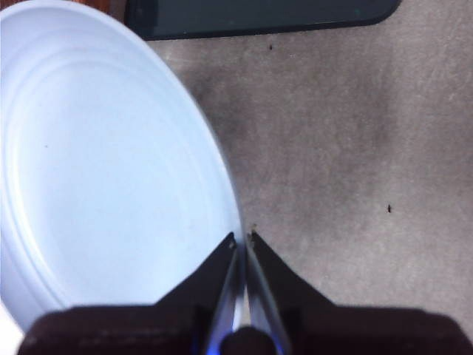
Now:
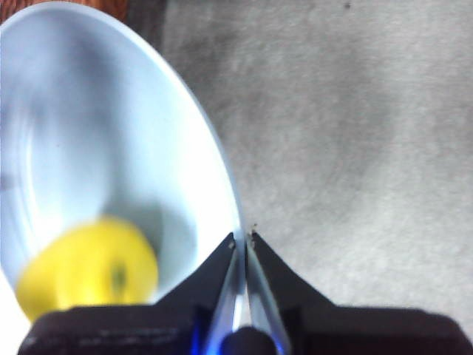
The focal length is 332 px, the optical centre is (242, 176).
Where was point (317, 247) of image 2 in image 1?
hidden
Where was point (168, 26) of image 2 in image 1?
hidden
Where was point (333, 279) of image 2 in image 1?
hidden
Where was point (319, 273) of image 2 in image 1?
hidden
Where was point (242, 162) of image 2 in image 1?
hidden
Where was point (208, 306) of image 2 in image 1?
on the gripper
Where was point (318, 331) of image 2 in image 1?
on the gripper
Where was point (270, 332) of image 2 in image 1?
on the gripper
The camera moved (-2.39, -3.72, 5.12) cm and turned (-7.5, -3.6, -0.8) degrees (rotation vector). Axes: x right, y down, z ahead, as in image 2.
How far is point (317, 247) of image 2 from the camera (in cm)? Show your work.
Match in image 1: hidden, so can't triangulate
Depth: about 23.7 cm
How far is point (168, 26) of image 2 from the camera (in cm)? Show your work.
Match in image 1: hidden, so can't triangulate
Depth: about 29.2 cm
